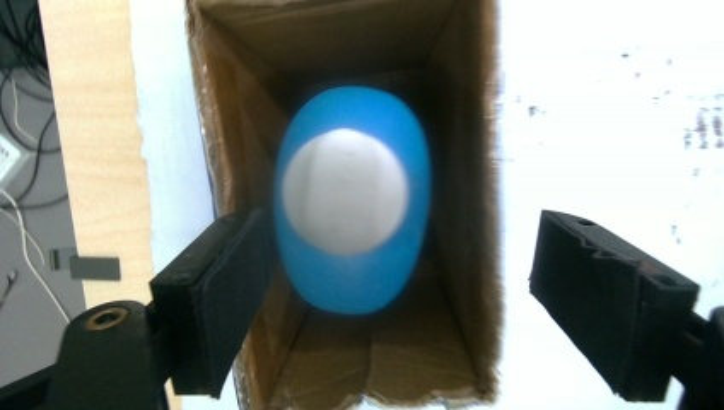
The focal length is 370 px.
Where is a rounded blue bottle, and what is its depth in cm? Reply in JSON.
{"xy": [352, 161], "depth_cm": 9.9}
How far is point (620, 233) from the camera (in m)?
0.285
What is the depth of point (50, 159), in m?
1.010
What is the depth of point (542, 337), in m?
0.299
